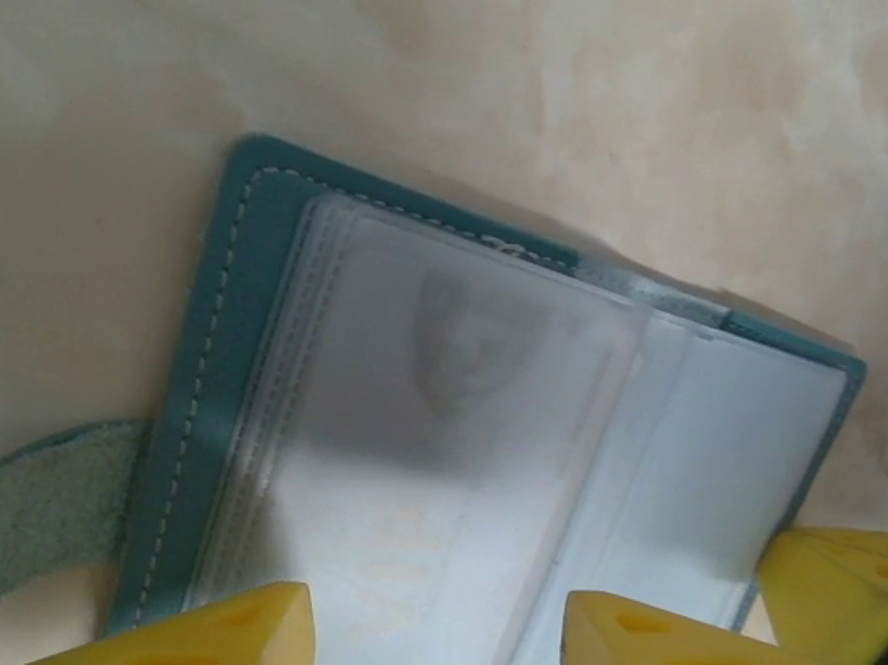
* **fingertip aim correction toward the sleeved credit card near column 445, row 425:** 0.0 inches right, 0.7 inches up
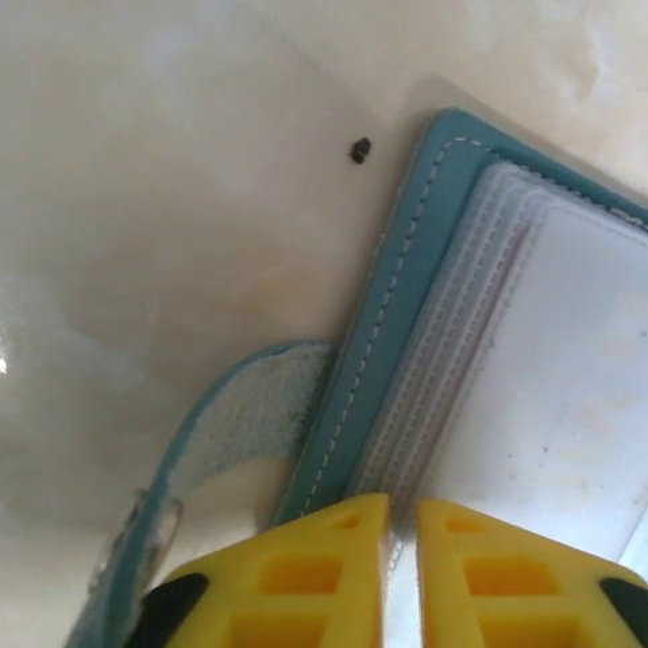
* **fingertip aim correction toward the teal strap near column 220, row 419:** 1.1 inches left, 0.9 inches up
